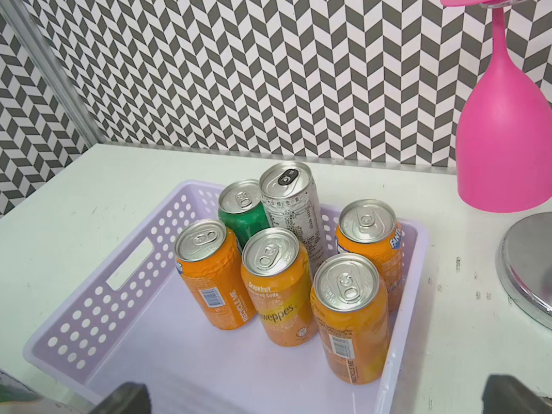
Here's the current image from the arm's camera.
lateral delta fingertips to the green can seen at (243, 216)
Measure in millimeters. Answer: left 57 mm
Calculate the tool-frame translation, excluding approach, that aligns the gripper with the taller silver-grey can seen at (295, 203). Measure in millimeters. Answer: left 3 mm, then down 71 mm
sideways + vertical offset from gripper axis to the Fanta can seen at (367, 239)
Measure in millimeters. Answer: right 61 mm, then down 86 mm
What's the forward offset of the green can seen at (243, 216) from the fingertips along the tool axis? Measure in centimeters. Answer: 25 cm
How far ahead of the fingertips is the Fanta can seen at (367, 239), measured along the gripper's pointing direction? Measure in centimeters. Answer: 20 cm
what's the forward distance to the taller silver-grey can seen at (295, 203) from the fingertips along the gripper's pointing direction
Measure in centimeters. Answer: 23 cm
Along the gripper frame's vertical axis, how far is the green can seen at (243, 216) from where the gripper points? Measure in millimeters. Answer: down 96 mm
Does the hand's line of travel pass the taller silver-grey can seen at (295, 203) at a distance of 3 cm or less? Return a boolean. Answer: false
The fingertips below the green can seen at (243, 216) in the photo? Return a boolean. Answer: true
